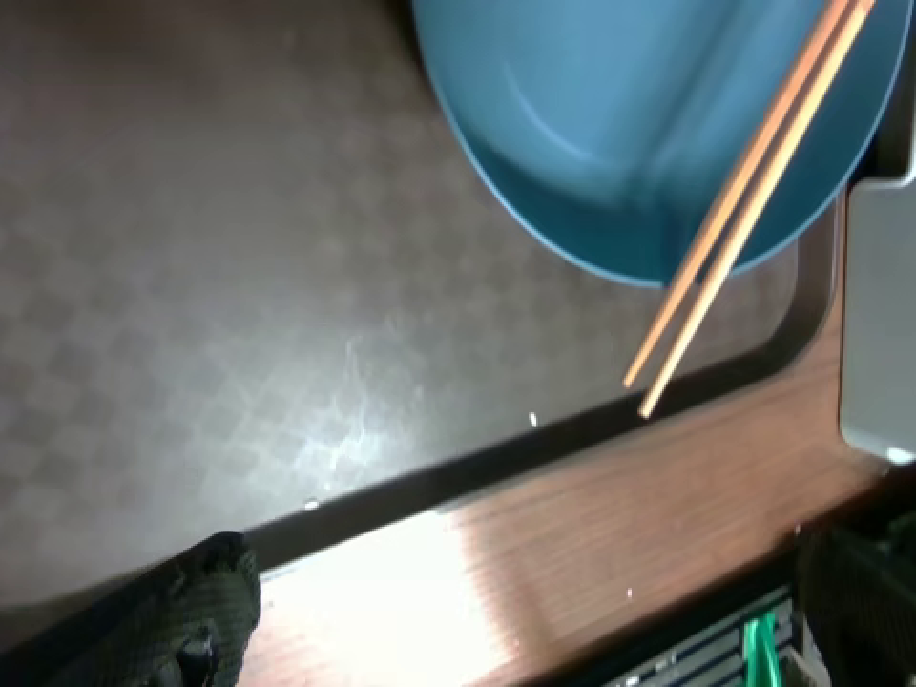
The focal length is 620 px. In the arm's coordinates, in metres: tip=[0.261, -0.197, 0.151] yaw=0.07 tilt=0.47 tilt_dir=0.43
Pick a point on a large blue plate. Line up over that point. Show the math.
Large blue plate: pixel (605, 94)
Going straight down, the gripper lands at: (338, 322)
Gap right in the picture: about 0.109 m
Gap up in the picture: about 0.084 m
Picture right, in the arm's axes = (cos(yaw), sin(yaw)) = (cos(0.07), sin(0.07)) = (0.998, 0.070)
Picture up, in the arm's axes = (-sin(yaw), cos(yaw)) = (-0.070, 0.998)
Move = gap right * picture right + gap up * picture up = 0.109 * (0.998, 0.070) + 0.084 * (-0.070, 0.998) = (0.103, 0.091) m
Target = tip + move = (0.261, -0.197) + (0.103, 0.091) = (0.364, -0.106) m
Distance to move = sqrt(0.103^2 + 0.091^2) = 0.137 m
Lined up before the move (within 0.02 m)? 0.137 >= 0.02, so no
